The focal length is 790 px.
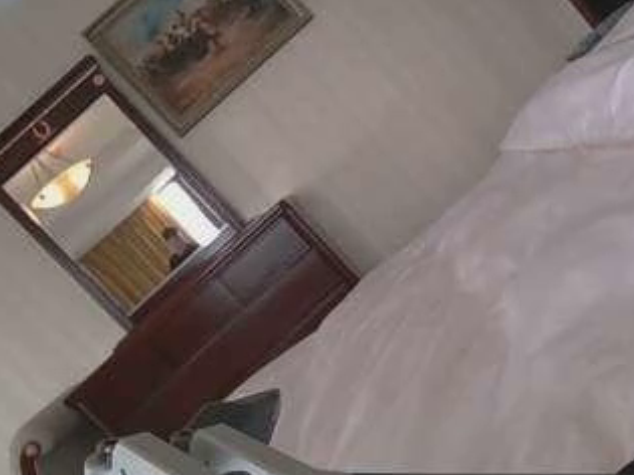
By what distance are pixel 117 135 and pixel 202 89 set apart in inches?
16.39

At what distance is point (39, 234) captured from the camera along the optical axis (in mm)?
3619

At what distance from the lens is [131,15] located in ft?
11.74

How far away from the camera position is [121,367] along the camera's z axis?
3.24m

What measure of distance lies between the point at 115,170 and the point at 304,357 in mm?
2412

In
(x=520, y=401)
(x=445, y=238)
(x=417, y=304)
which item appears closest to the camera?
(x=520, y=401)

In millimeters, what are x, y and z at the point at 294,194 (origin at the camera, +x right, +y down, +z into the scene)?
(-90, -197, 3623)

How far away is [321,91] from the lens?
3587 mm

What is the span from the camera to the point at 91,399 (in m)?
3.26

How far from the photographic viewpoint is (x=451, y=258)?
1125 mm

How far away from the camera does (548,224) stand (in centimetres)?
85.0

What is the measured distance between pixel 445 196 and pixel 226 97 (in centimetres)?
108.1

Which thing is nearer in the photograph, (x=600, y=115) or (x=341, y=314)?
(x=600, y=115)

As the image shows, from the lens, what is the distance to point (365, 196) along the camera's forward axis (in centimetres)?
361.5

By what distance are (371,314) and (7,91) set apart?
288.3cm

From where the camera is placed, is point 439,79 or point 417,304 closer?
point 417,304

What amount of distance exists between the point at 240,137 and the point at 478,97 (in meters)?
1.09

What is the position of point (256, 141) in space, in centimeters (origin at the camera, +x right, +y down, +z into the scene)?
(-26.0, -43.0, 361.3)

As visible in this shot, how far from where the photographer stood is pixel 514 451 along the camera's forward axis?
526mm

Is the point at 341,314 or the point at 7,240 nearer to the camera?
the point at 341,314

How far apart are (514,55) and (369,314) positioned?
2.63m

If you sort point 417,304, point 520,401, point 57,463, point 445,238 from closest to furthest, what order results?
point 520,401 < point 417,304 < point 445,238 < point 57,463

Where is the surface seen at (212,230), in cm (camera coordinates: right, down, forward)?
(-45.3, -3.2, 361.6)
